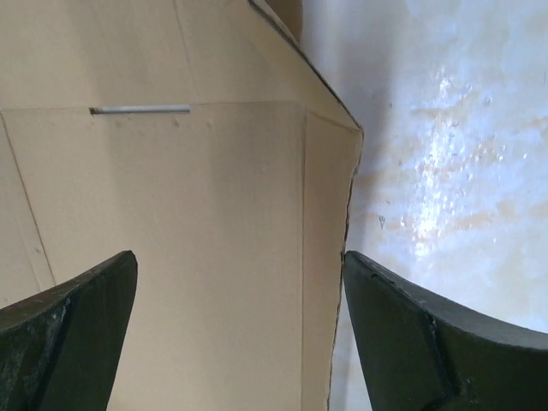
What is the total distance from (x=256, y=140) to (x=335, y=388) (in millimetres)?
174

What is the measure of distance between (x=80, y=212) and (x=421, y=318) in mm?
211

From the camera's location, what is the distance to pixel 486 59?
16.4cm

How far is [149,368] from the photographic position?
0.270 metres

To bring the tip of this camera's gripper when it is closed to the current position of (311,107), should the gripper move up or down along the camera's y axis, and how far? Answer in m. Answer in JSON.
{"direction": "up", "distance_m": 0.069}

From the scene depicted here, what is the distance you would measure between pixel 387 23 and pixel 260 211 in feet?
0.358

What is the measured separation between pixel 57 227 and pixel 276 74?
0.171 metres

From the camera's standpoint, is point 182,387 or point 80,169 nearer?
point 80,169

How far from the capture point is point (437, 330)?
3.12 inches

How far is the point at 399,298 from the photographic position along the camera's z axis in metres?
0.098

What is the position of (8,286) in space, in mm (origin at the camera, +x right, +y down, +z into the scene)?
(-195, 60, 257)

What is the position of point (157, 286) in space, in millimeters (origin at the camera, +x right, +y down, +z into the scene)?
(-77, 53, 239)

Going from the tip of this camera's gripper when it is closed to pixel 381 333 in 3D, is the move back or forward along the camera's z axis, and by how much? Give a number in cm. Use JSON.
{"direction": "back", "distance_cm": 3.9}

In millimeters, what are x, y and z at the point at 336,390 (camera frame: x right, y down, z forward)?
(41, 125, 251)

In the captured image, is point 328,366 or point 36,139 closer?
point 36,139

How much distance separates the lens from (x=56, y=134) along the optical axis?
209mm

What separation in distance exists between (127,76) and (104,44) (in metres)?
0.019

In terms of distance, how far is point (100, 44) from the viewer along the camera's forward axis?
0.187 meters

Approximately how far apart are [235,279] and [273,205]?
0.184 feet

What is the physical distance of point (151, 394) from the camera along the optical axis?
281mm

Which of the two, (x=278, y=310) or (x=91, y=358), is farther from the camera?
(x=278, y=310)

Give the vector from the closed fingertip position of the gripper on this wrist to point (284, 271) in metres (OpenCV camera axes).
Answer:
(0.020, 0.017, 0.070)

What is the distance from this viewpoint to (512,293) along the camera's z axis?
20.2cm

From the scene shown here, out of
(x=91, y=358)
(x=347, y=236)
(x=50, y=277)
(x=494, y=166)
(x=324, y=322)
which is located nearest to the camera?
(x=91, y=358)

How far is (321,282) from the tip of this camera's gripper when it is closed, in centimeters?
8.3

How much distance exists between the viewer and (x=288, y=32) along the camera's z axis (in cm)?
17.2

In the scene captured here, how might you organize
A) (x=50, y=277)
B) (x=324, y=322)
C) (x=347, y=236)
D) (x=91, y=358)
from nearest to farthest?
(x=91, y=358) → (x=347, y=236) → (x=324, y=322) → (x=50, y=277)
